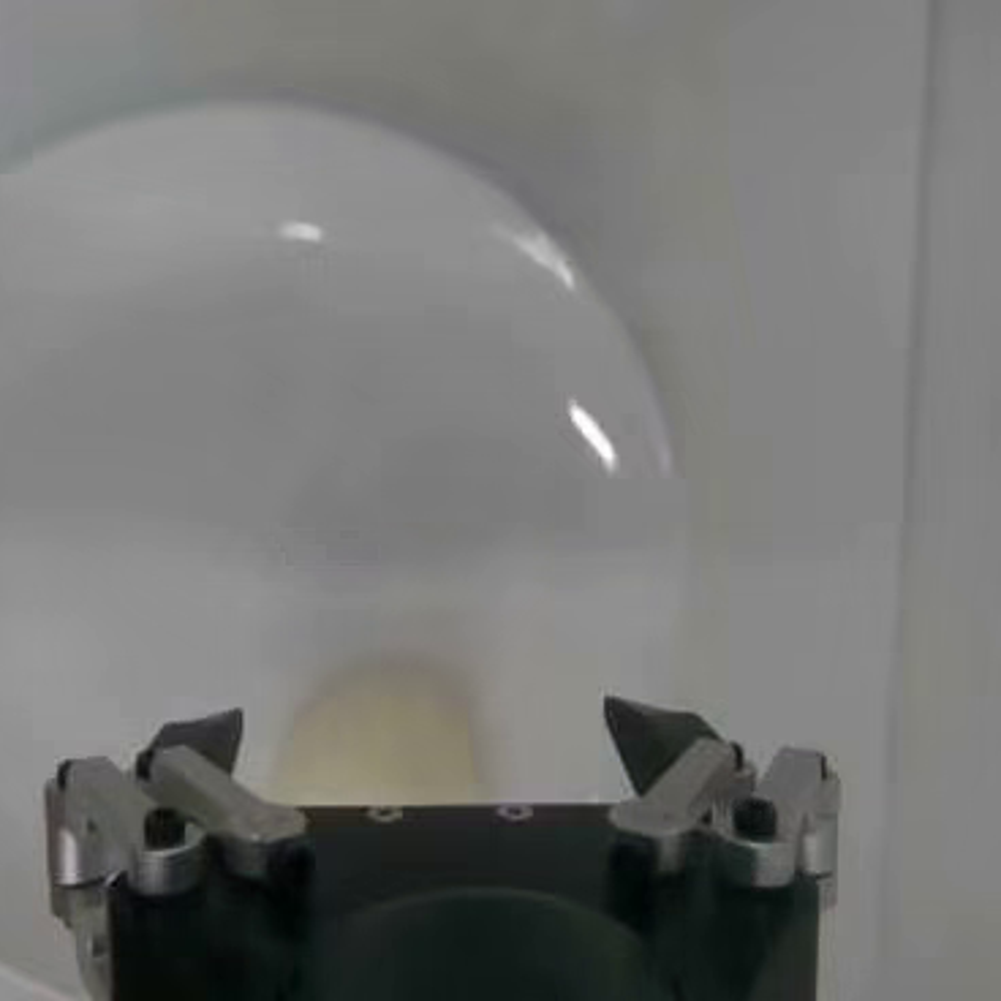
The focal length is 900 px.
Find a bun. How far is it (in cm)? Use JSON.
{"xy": [382, 738], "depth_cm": 34.1}
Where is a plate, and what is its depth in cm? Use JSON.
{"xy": [189, 409], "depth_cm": 31.3}
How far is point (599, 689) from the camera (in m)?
0.368
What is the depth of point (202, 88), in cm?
31.4
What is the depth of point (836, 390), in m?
0.405
